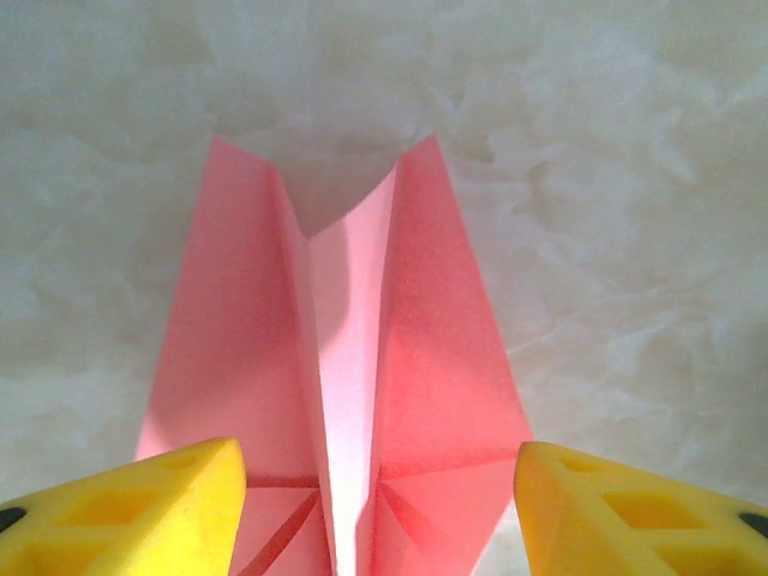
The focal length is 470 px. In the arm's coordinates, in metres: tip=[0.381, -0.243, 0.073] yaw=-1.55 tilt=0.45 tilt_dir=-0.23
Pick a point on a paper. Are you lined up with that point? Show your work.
Paper: pixel (375, 483)
Where the gripper would land: (362, 409)
Gap right in the picture ≈ 0.004 m
Gap up in the picture ≈ -0.026 m
Picture right, in the arm's axes = (cos(yaw), sin(yaw)) = (cos(-1.55), sin(-1.55)) = (0.021, -1.000)
Picture up, in the arm's axes = (-sin(yaw), cos(yaw)) = (1.000, 0.021)
Move = gap right * picture right + gap up * picture up = 0.004 * (0.021, -1.000) + (-0.026) * (1.000, 0.021) = (-0.026, -0.005) m
Goal = tip + move = (0.381, -0.243) + (-0.026, -0.005) = (0.355, -0.248) m
Length of the move = sqrt((-0.026)^2 + (-0.005)^2) = 0.026 m
Lined up (within 0.02 m)? 0.026 >= 0.02, so no
